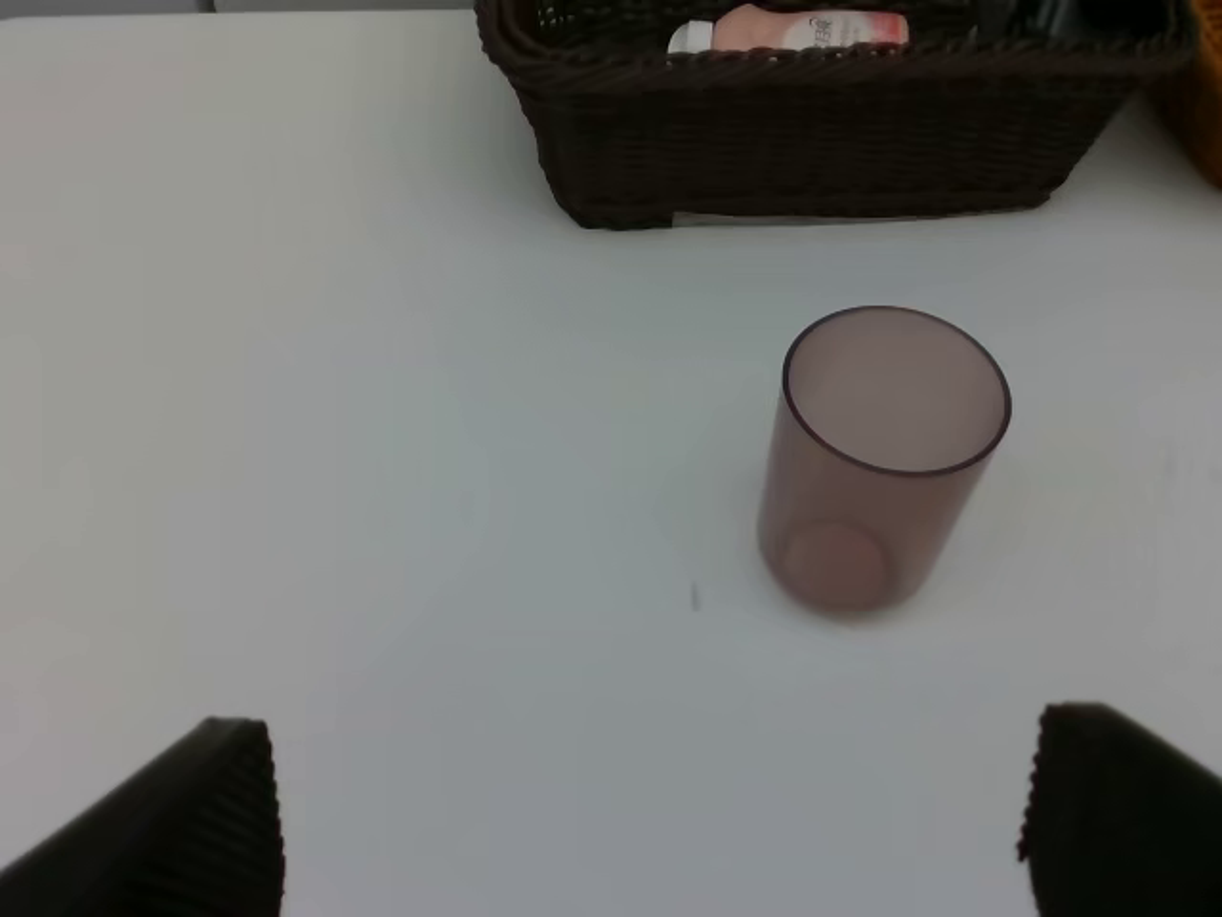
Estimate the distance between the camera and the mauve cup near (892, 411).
39.3 centimetres
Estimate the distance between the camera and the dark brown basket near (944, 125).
49.0 centimetres
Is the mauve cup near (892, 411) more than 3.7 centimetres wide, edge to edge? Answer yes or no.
yes
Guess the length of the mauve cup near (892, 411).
10.4 centimetres
